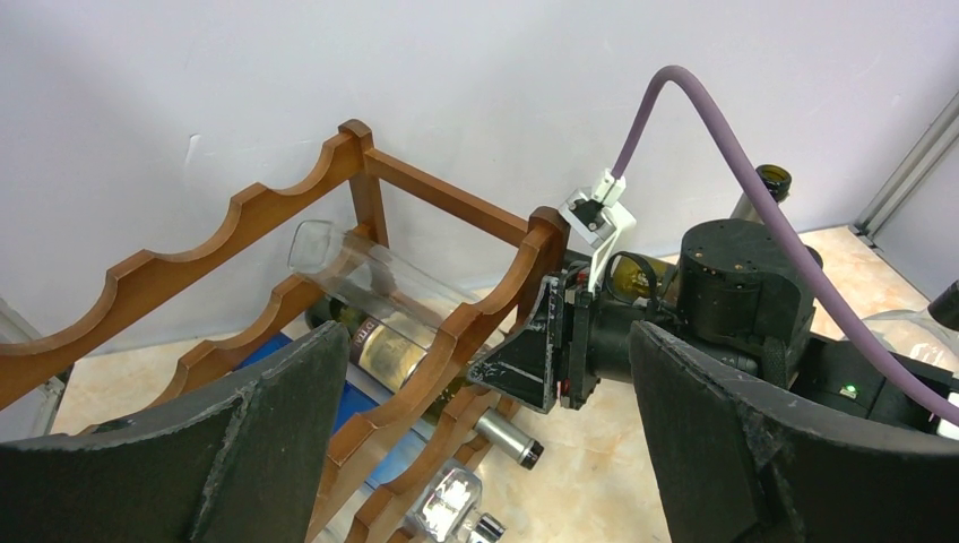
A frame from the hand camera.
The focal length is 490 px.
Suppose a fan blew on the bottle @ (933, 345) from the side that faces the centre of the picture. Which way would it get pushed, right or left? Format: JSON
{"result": "right"}
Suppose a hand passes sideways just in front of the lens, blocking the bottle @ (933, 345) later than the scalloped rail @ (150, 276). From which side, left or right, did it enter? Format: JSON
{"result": "left"}
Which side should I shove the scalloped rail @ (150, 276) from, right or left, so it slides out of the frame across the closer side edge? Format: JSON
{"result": "right"}
